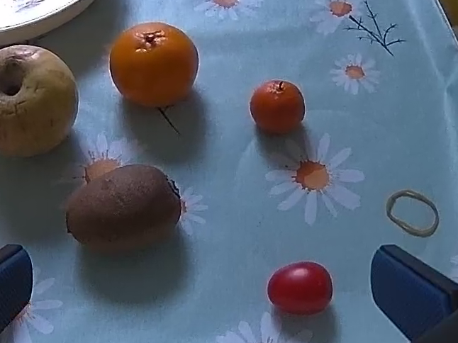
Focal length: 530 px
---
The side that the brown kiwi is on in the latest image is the left.
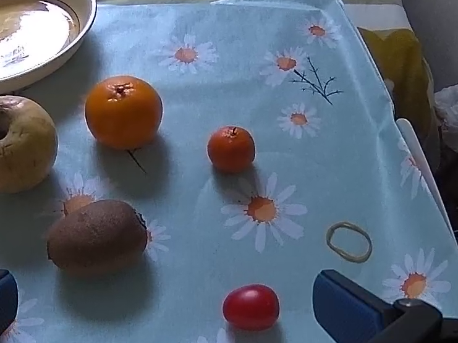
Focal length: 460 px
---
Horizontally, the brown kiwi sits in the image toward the left.
